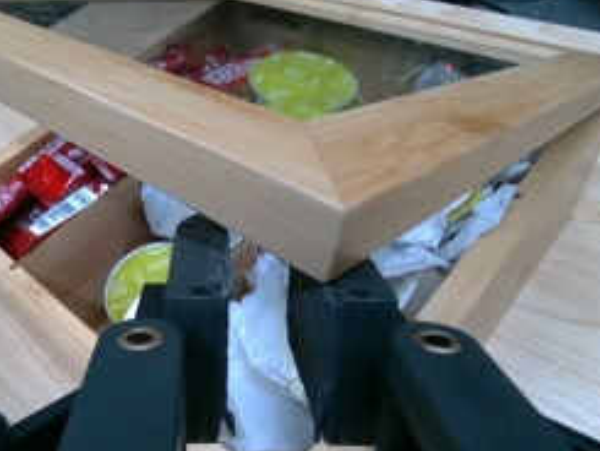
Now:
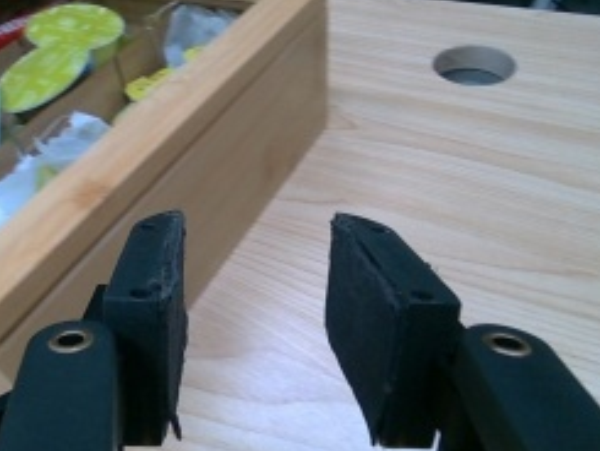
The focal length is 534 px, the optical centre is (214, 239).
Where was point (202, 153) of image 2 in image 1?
[488, 289]
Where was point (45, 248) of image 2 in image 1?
hidden
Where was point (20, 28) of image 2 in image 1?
[242, 76]
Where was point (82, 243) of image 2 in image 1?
hidden
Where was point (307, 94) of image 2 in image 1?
[574, 191]
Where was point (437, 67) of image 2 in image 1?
out of view
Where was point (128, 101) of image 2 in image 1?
hidden
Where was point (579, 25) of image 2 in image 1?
out of view
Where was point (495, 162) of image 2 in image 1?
out of view
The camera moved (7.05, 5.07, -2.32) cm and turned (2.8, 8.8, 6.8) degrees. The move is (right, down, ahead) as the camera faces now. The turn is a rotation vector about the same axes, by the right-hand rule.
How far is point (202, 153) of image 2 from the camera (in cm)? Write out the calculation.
In image 1: (488, 289)
Lens distortion: small
Without the rotation = (488, 289) rotated by (-2.8, -8.8, -6.8) degrees = (397, 285)
Parallax in x = 397 - 202 = 195 px
Pixels from centre = 397 - 214 = 183 px
Depth = (focal length * move right - pixels from centre * move ahead) / parallax = (534 * 7.05 - 183 * (-2.32)) / 195 = (3764.7 - (-424.56)) / 195 = 4189.26 / 195 = 21.5 cm
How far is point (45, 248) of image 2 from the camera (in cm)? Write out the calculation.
In image 1: hidden, so can't triangulate
Depth ~ 16.0 cm
